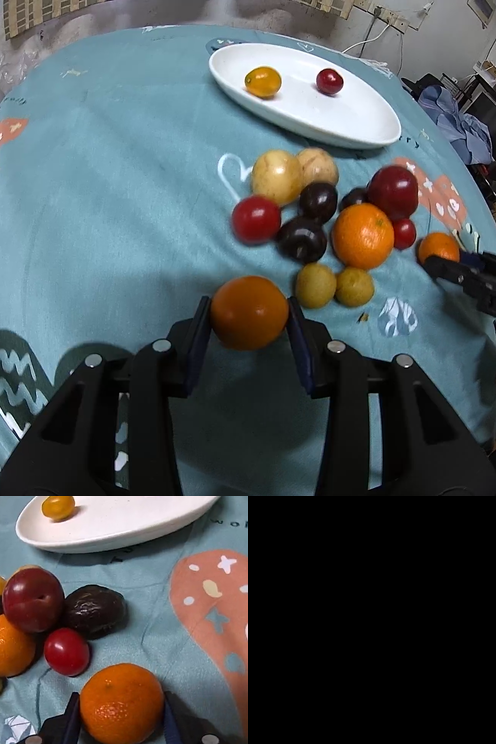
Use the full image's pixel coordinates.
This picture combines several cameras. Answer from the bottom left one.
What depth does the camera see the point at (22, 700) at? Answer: The point at (22, 700) sits about 0.140 meters away.
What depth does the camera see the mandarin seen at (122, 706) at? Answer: The mandarin seen at (122, 706) sits about 0.095 meters away.
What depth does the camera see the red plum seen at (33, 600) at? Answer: The red plum seen at (33, 600) sits about 0.125 meters away.
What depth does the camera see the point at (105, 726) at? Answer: The point at (105, 726) sits about 0.094 meters away.
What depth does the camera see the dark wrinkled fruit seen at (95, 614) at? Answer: The dark wrinkled fruit seen at (95, 614) sits about 0.141 meters away.
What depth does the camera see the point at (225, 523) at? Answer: The point at (225, 523) sits about 0.198 meters away.
